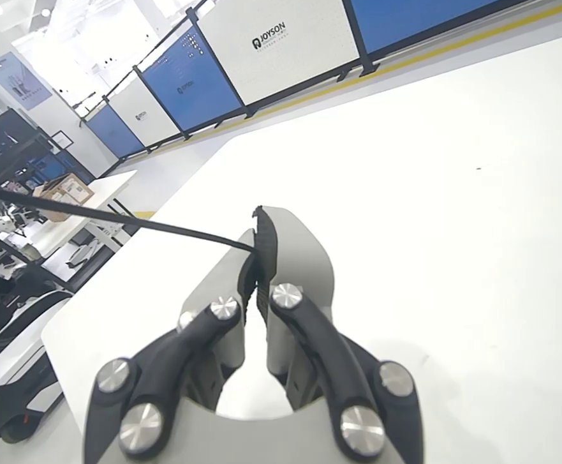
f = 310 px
Input: How much distance lies between the spot at pixel (26, 69) and the spot at pixel (79, 35), point to point?
[A] 2.94 meters
[B] 1.56 meters
Output: [B]
Input: From this vantage point, how far off is the spot at pixel (164, 415)?
[A] 0.06 meters
[B] 0.12 meters
[C] 0.18 meters
[D] 0.08 meters
Output: [A]
Input: Report the depth value at the spot at pixel (164, 97).
[A] 7.12 meters
[B] 3.20 meters
[C] 10.62 meters
[D] 4.77 meters
Output: [B]
Input: how far is it the spot at pixel (303, 86) to the spot at pixel (529, 441)
[A] 7.69 meters
[B] 4.56 meters
[C] 2.70 meters
Output: [C]
Input: State how much farther from the camera the spot at pixel (79, 35) is than the spot at pixel (235, 89).
[A] 1.62 meters
[B] 0.71 meters
[C] 0.47 meters
[D] 1.07 meters
Output: [A]
Input: So which is further, the spot at pixel (529, 441) or the spot at pixel (26, 69)?
[A] the spot at pixel (26, 69)
[B] the spot at pixel (529, 441)
Output: [A]
Input: Say the depth of the spot at pixel (303, 86).
[A] 0.36 meters
[B] 0.68 meters
[C] 1.30 meters
[D] 2.48 meters
Output: [D]
